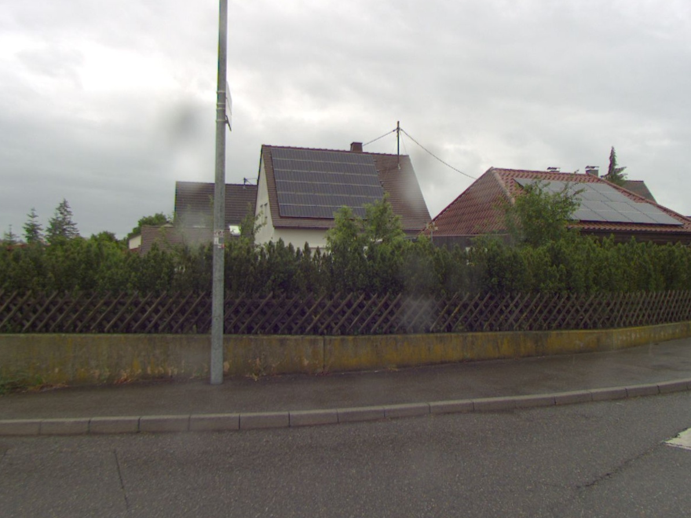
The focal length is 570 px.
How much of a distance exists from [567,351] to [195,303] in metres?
5.81

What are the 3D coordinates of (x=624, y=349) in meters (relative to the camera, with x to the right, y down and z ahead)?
(4.62, 1.45, 9.75)

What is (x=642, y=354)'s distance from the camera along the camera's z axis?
9.75m

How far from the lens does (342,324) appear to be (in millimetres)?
8320

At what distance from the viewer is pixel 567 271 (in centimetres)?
954

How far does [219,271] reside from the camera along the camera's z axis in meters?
7.37

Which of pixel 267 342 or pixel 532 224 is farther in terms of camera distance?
pixel 532 224

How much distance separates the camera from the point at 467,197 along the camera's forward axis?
76.3 feet

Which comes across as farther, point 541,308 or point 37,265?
point 541,308

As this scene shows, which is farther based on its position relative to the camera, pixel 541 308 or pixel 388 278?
pixel 541 308

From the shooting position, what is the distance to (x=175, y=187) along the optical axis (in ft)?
170

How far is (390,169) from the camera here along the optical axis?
3502 centimetres

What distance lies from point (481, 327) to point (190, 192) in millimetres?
46225

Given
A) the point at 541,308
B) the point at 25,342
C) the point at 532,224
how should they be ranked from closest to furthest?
1. the point at 25,342
2. the point at 541,308
3. the point at 532,224

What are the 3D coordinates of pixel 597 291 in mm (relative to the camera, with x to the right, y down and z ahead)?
(4248, 520, 9880)

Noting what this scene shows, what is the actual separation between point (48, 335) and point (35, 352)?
0.28 meters

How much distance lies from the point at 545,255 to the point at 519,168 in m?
14.2

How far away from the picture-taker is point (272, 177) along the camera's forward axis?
3211 cm

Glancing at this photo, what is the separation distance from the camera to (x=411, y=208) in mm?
33339

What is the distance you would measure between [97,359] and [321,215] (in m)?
23.6

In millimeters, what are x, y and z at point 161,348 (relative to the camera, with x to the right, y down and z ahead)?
(-2521, 1178, 7775)

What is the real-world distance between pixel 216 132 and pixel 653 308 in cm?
812

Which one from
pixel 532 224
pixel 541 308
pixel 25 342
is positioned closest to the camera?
pixel 25 342
